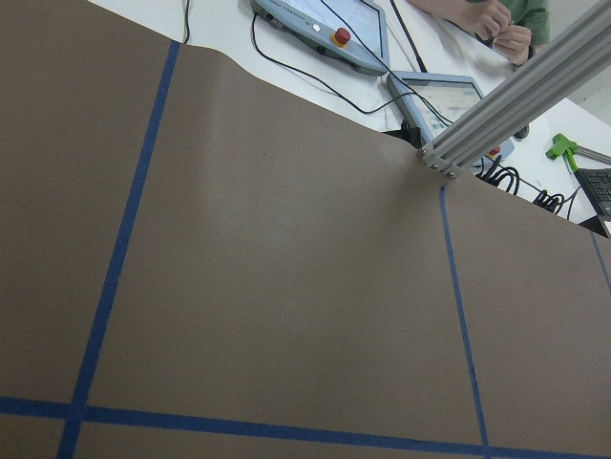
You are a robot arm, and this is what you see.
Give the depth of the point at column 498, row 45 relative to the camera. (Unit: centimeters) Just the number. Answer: 112.4
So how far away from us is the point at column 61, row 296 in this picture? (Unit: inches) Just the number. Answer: 12.9
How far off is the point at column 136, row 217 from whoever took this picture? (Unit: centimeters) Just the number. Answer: 38.5
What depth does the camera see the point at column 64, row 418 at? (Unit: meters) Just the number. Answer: 0.294
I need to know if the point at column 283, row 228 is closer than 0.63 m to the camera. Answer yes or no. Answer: yes
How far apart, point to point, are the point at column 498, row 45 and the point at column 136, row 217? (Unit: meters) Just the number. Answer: 1.078
